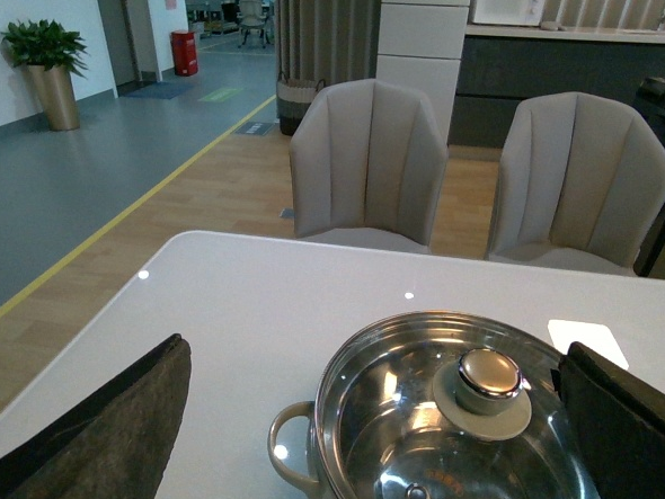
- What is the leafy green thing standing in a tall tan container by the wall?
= A potted plant
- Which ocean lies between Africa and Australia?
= The Indian Ocean lies between Africa and Australia.
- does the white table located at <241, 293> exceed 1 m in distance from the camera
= no
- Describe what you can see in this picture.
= A shiny metal pot with a lid sits on a white table between your dark gripper fingers, with two padded grey and beige chairs behind it and a room with a potted plant in the background.
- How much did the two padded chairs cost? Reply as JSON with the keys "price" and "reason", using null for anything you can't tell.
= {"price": null, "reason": "The photo doesn't show what the chairs cost."}
